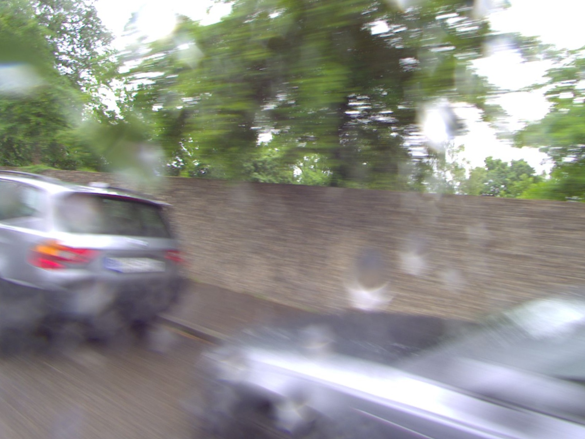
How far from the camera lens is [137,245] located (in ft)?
12.9

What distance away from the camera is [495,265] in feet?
16.4

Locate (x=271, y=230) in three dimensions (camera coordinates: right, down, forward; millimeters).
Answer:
(-389, 205, 7291)

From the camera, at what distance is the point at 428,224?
5629mm

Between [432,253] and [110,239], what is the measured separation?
421 cm

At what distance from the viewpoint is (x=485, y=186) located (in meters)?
49.5

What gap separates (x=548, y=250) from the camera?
185 inches

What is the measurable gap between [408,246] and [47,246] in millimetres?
4545

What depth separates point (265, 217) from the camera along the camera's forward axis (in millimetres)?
7396

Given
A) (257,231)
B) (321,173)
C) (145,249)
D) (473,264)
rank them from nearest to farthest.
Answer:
(145,249)
(321,173)
(473,264)
(257,231)

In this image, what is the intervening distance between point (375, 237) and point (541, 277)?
2392mm

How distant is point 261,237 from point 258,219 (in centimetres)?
37

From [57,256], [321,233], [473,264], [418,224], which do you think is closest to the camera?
[57,256]

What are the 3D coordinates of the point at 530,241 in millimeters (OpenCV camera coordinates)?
(3178, 281, 4837)

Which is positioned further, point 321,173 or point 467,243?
point 467,243

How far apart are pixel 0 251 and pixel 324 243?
436 cm

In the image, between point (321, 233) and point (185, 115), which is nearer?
point (321, 233)

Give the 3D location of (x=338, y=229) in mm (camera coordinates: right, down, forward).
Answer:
(793, 161, 6487)

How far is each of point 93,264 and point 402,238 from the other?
415cm

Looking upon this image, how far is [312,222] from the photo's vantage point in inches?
268

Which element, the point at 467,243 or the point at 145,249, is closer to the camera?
the point at 145,249

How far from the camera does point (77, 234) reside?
11.7 ft

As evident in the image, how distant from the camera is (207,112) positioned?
523 centimetres
